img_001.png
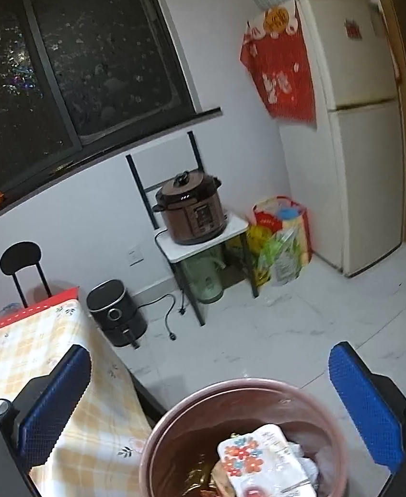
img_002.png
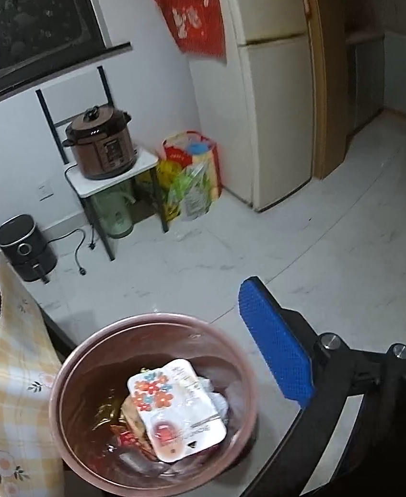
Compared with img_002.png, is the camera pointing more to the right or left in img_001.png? left
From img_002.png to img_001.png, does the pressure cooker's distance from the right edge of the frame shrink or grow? shrink
